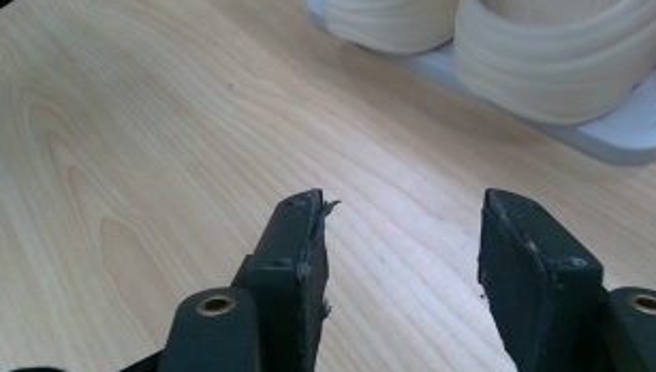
**How far away does point (567, 368) sit from the point where this was shot? [m] Leave out the unit.**
0.072

**What distance is point (52, 39) from the camera at? [m] Leave out the unit.**
0.414

**How far are point (567, 368) and point (513, 163) from each other? [m] Leave out the unit.**
0.163

